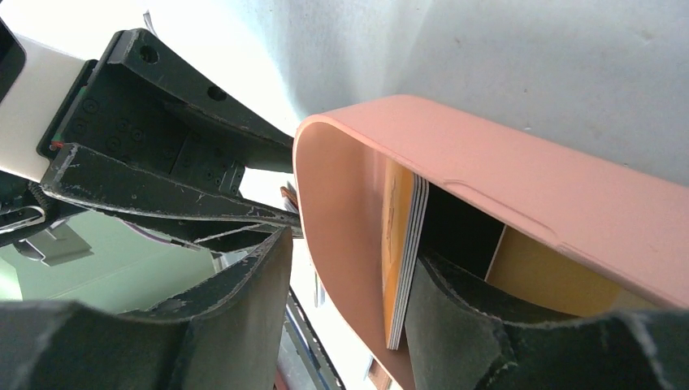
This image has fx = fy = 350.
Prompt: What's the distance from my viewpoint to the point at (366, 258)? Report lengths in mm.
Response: 179 mm.

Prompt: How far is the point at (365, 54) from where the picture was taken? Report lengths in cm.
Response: 15.3 cm.

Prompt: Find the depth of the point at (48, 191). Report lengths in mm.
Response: 132 mm.

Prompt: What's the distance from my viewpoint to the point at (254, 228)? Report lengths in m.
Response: 0.196 m.

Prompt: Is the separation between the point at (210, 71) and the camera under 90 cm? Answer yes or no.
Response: Yes.

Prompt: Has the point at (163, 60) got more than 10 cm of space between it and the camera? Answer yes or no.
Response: Yes.

